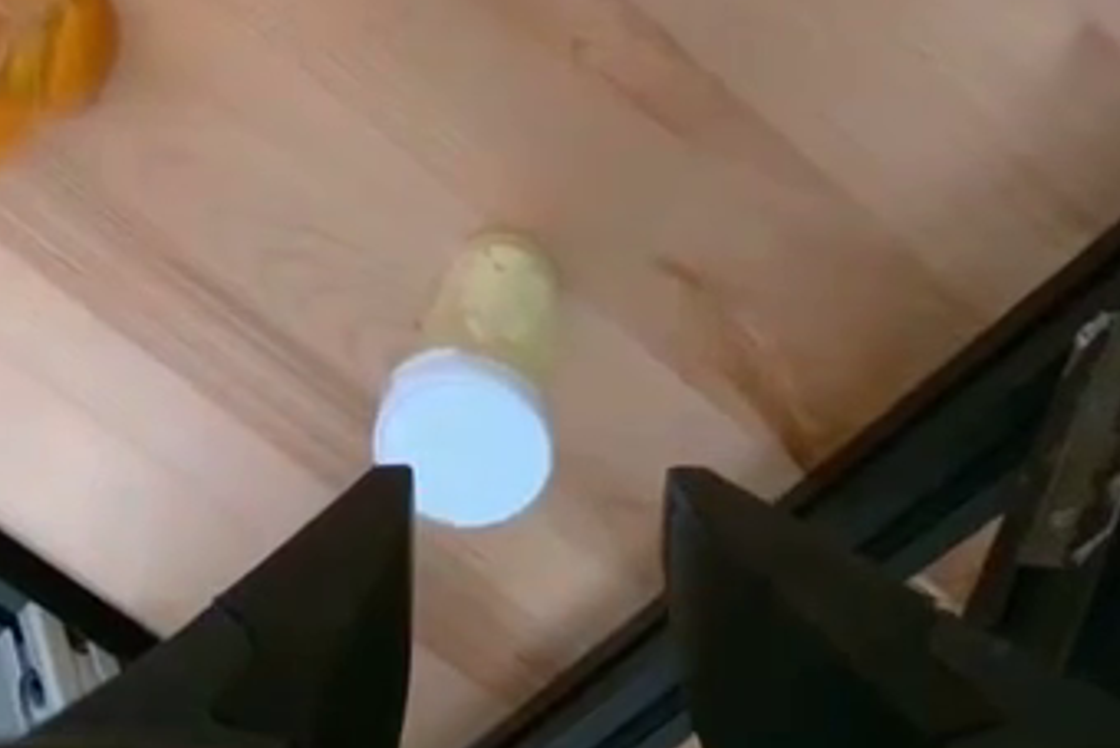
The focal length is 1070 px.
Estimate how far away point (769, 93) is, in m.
0.186
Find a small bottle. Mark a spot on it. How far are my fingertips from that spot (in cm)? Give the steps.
Where the fingertips would meet: at (554, 508), depth ≈ 10.9 cm
Small bottle: at (466, 420), depth ≈ 15.0 cm
Forward = object depth - fingertip depth = 15.0 - 10.9 = 4.1 cm
Right of the fingertips ≈ -0.8 cm
Down from the fingertips ≈ -0.5 cm
Straight-line distance = √(forward² + right² + down²) = √(4.1² + (-0.8)² + (-0.5)²) = 4.2 cm
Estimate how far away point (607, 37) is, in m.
0.186
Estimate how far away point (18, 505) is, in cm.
25.0
